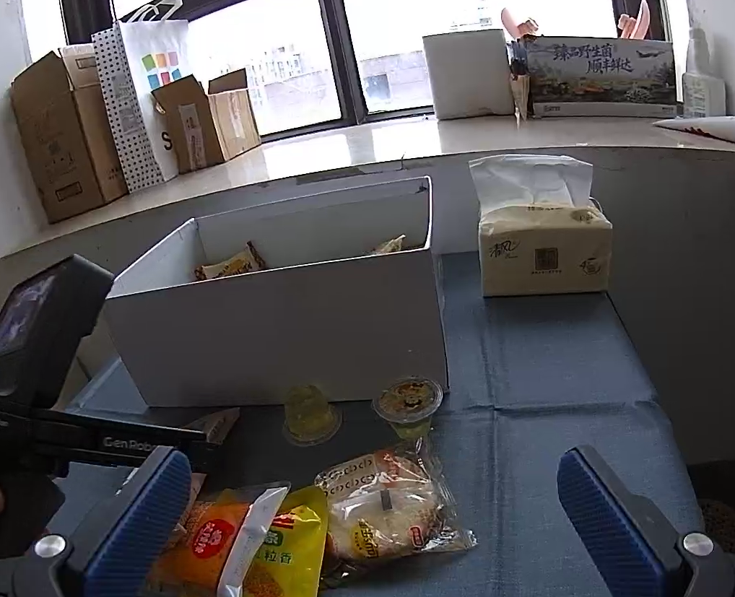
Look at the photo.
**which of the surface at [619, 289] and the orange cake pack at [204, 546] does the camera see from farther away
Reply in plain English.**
For the surface at [619, 289] versus the orange cake pack at [204, 546], the deeper object is the surface at [619, 289].

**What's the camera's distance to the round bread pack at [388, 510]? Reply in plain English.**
The round bread pack at [388, 510] sits 9.0 inches from the camera.

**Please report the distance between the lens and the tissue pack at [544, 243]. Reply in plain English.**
The estimated depth of the tissue pack at [544, 243] from the camera is 15.8 inches.

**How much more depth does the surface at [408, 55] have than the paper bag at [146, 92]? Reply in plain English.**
Along the viewing axis, the surface at [408, 55] lies beyond the paper bag at [146, 92] by 5.8 inches.

